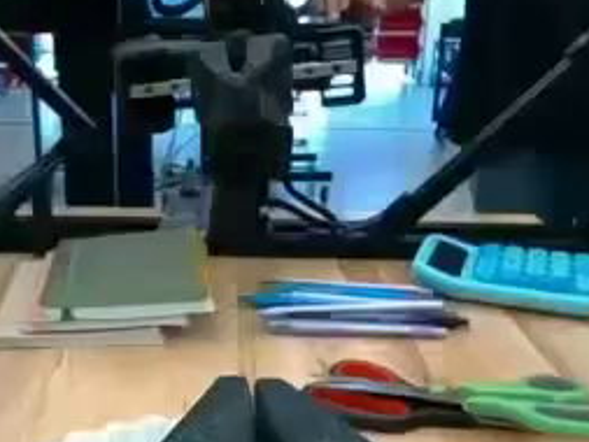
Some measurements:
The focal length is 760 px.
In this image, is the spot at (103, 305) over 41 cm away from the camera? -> Yep.
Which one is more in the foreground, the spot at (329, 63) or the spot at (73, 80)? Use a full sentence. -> Between the spot at (329, 63) and the spot at (73, 80), the lens is nearest to the spot at (329, 63).
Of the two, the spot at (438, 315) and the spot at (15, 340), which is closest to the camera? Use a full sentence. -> Depth-wise, of the spot at (438, 315) and the spot at (15, 340), the nearer is the spot at (15, 340).
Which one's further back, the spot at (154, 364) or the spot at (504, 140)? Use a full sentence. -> In this photo, of the spot at (154, 364) and the spot at (504, 140), the more distant one is the spot at (504, 140).
